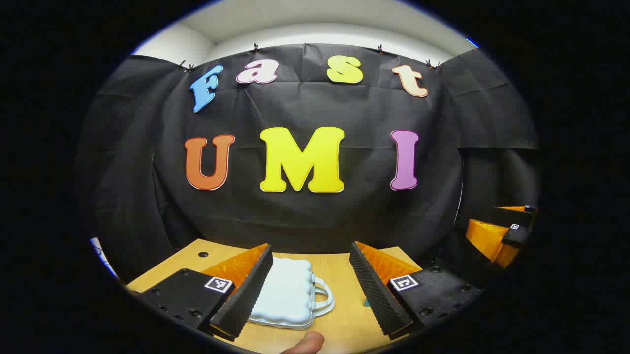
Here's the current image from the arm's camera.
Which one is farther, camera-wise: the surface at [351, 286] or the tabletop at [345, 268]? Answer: tabletop at [345, 268]
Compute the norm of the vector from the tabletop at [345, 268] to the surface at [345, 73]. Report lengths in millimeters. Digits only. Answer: 1008
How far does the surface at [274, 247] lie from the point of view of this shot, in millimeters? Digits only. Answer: 656
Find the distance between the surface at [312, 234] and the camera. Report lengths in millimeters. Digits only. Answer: 648
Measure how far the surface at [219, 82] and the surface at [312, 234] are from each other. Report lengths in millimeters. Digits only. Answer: 1017
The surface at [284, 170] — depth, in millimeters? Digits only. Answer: 613
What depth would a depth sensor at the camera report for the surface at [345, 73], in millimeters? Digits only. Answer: 588
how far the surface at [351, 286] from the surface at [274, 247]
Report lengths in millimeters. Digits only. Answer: 401
